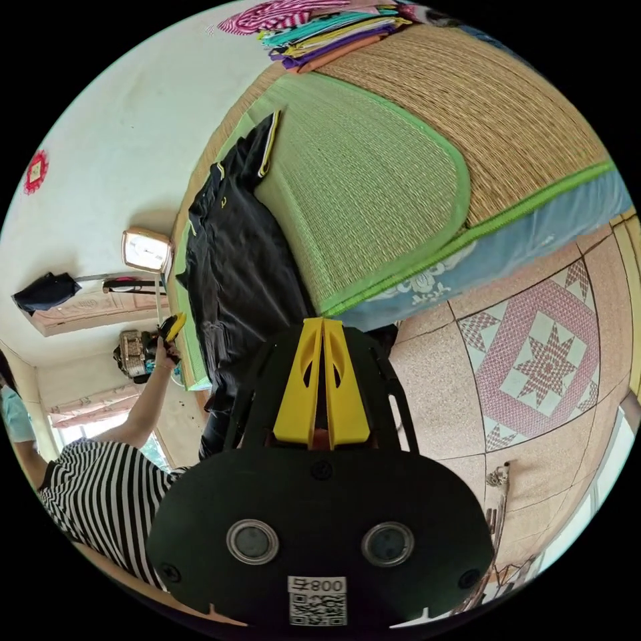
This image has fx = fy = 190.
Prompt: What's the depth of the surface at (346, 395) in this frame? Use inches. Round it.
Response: Estimated at 3 inches.

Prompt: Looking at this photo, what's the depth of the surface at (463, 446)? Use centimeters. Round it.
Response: About 70 centimeters.

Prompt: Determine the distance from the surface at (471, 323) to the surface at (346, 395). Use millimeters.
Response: They're about 865 millimeters apart.

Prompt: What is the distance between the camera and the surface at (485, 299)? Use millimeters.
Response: Around 598 millimeters.

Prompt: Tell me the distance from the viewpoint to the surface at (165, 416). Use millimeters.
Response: The camera is 2765 millimeters from the surface at (165, 416).

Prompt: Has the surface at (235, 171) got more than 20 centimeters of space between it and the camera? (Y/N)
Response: Y.

